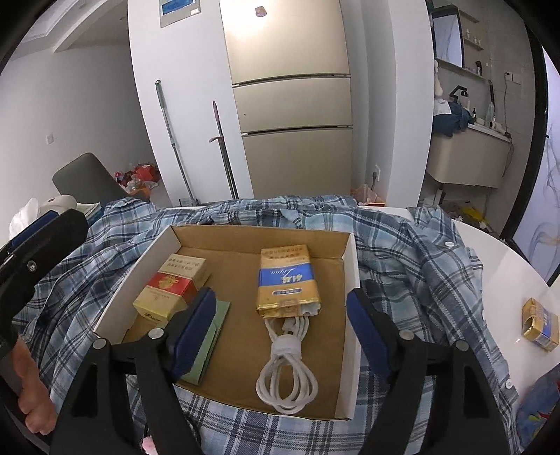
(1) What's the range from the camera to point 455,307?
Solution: Roughly 13 centimeters.
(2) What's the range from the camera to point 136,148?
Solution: Roughly 256 centimeters.
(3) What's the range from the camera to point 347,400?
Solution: Roughly 11 centimeters.
